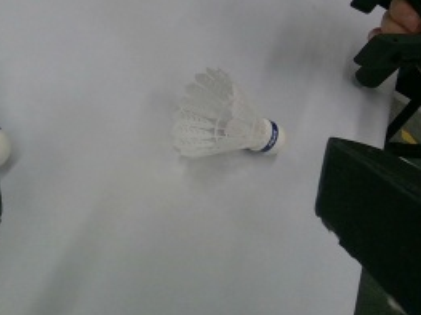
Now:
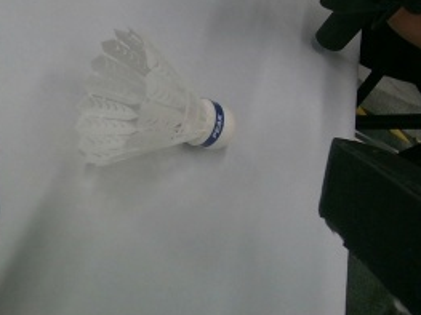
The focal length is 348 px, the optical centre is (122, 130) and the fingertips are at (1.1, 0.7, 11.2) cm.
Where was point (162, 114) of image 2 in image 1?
[234, 126]
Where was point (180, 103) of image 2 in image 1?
[249, 119]
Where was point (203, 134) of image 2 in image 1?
[262, 143]
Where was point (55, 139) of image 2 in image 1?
[158, 138]
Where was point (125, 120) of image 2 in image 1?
[205, 129]
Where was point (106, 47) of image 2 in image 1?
[197, 77]
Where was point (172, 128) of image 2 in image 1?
[239, 137]
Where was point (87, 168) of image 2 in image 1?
[180, 160]
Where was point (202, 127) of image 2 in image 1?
[261, 138]
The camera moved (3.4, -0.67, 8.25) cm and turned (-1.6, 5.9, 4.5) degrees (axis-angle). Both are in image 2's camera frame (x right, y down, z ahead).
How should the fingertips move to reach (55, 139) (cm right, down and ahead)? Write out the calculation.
Match in image 1: (158, 138)
Lens distortion: small
With the camera's turn undone = (158, 138) rotated by (1.6, -5.9, -4.5) degrees = (122, 127)
Parallax in x = 122 - 55 = 67 px
Pixels from centre = 122 - 122 = 0 px
Depth = (focal length * move right - pixels from centre * move ahead) / parallax = (348 * 3.4 - 0 * 8.25) / 67 = (1183.2 - 0) / 67 = 1183.2 / 67 = 17.7 cm
Right of the camera = (x - centre x) * depth / focal length = (55 - 122) * 17.7 / 348 = -3.4 cm
Down from the camera = (y - centre y) * depth / focal length = (139 - 130) * 17.7 / 348 = 0.5 cm
From the fingertips = (right, down, depth) - fingertips = (-3.4, 0.5, 17.7) - (1.1, 0.7, 11.2) = (-4.5, -0.2, 6.5) cm
Would closing now pinch that exact spot? no
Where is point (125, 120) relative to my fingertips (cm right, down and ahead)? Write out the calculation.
Match in image 1: (205, 129)
Lens distortion: small
With the camera's turn undone = (205, 129) rotated by (1.6, -5.9, -4.5) degrees = (167, 114)
Parallax in x = 167 - 125 = 42 px
Pixels from centre = 167 - 122 = 45 px
Depth = (focal length * move right - pixels from centre * move ahead) / parallax = (348 * 3.4 - 45 * 8.25) / 42 = (1183.2 - 371.25) / 42 = 811.95 / 42 = 19.3 cm
Right of the camera = (x - centre x) * depth / focal length = (125 - 122) * 19.3 / 348 = 0.2 cm
Down from the camera = (y - centre y) * depth / focal length = (120 - 130) * 19.3 / 348 = -0.6 cm
From the fingertips = (right, down, depth) - fingertips = (0.2, -0.6, 19.3) - (1.1, 0.7, 11.2) = (-0.9, -1.3, 8.1) cm
Would closing now pinch that exact spot? no
